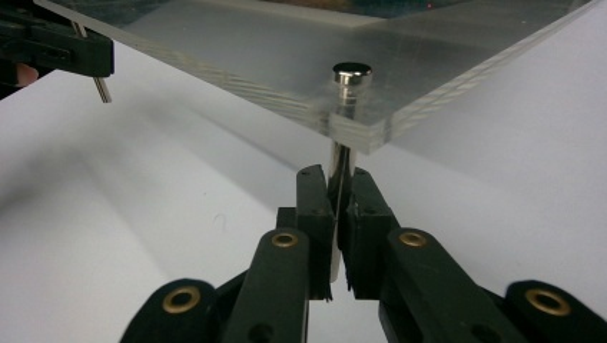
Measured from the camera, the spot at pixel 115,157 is 27 centimeters away.
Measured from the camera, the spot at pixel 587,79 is 20 centimeters away.
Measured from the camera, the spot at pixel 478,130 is 19 centimeters away.
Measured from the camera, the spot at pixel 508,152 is 18 centimeters away.
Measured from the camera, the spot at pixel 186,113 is 29 centimeters away.
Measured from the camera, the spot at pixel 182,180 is 23 centimeters away.
